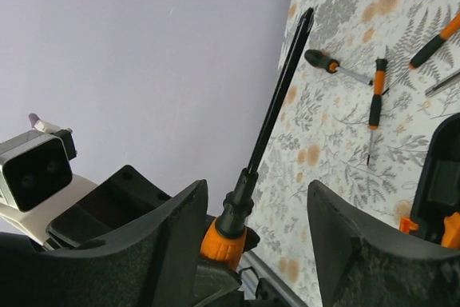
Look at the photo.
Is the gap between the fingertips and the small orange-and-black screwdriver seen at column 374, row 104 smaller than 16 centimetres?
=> no
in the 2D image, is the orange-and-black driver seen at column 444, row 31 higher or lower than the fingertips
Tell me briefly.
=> In the 2D image, the orange-and-black driver seen at column 444, row 31 appears higher than the fingertips.
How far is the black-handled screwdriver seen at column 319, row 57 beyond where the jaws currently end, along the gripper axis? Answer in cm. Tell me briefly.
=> The black-handled screwdriver seen at column 319, row 57: 38.9 centimetres.
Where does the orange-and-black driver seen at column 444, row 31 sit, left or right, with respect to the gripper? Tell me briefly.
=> Pretty sure it's right.
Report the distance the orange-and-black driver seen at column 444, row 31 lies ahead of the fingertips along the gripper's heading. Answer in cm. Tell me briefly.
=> 22.4 centimetres.
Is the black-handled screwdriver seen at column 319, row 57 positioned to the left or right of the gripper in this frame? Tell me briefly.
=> Confirmed: right.
